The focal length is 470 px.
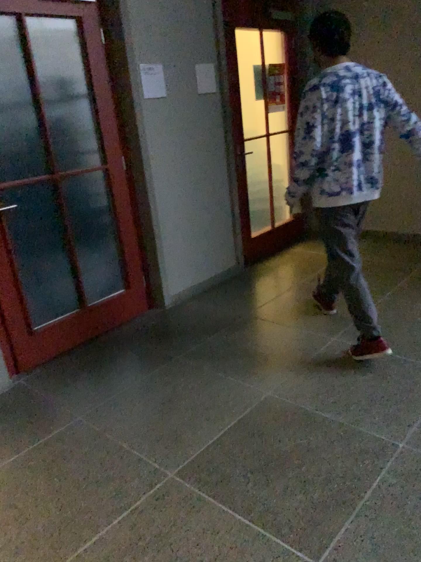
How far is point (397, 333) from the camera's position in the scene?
282 centimetres

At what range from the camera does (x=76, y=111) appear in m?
2.98

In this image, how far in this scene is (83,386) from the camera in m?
2.63

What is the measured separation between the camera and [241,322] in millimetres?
3215

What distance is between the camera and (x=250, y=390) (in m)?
2.43

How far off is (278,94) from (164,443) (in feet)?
11.5

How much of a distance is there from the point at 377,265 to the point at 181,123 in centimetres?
201

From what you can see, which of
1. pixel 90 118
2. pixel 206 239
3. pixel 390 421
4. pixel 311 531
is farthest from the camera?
pixel 206 239

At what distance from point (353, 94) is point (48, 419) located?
7.37 feet

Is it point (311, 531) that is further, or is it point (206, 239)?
point (206, 239)

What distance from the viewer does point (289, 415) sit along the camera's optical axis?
2.21 meters

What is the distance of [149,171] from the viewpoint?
10.9ft

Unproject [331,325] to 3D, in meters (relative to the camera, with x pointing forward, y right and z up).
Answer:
(3.04, 0.79, -0.32)

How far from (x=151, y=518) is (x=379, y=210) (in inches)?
153

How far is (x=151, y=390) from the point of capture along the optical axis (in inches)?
99.3

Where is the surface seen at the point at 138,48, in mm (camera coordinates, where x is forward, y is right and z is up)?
(3080, -469, 1487)

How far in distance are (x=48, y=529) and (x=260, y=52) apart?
3.96 meters

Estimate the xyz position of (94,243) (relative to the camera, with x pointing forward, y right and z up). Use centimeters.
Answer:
(339, -83, 23)

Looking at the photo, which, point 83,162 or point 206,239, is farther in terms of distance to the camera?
point 206,239

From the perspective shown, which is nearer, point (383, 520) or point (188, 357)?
point (383, 520)

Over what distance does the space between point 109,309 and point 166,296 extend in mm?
495

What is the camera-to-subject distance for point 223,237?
4051 mm

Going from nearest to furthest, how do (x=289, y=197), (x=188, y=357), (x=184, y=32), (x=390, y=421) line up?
(x=390, y=421) → (x=289, y=197) → (x=188, y=357) → (x=184, y=32)
